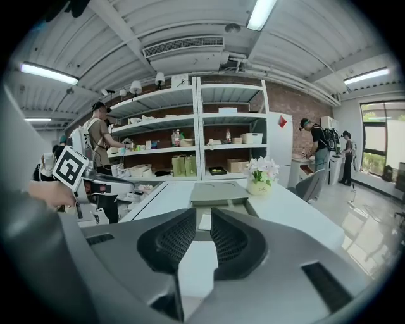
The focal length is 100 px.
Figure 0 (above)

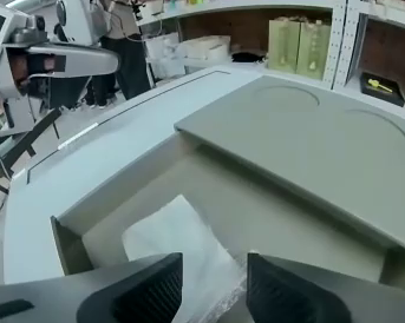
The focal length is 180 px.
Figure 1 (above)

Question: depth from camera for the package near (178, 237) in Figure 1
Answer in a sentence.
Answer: Looking through the camera, the package near (178, 237) in Figure 1 is about 0.13m away.

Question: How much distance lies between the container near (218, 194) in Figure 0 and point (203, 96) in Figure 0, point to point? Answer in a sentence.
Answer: The container near (218, 194) in Figure 0 and point (203, 96) in Figure 0 sit about 1.57m from each other.

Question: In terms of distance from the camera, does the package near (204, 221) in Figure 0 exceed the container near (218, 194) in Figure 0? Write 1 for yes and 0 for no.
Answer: 0

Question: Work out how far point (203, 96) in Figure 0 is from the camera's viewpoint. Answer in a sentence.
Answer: The depth of point (203, 96) in Figure 0 is 1.40m.

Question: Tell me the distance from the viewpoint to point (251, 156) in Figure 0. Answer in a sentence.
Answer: The camera is separated from point (251, 156) in Figure 0 by 1.76m.

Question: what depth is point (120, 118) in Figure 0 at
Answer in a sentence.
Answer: Judging by eye, point (120, 118) in Figure 0 is 1.69m from the camera.

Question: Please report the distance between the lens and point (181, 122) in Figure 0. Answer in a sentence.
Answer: Point (181, 122) in Figure 0 appears at a camera distance of 1.45m.

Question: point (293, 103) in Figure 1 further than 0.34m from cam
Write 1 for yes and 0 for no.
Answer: 0

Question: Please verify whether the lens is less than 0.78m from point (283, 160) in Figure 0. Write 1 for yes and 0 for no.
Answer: 0

